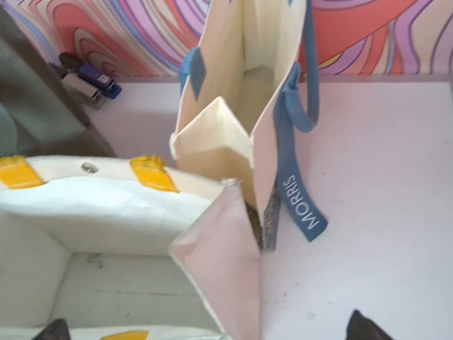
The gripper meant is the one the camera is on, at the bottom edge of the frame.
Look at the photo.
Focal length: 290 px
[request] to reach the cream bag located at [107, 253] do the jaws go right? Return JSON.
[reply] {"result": false}
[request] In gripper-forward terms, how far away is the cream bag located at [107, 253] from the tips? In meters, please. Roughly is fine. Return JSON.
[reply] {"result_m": 0.30}
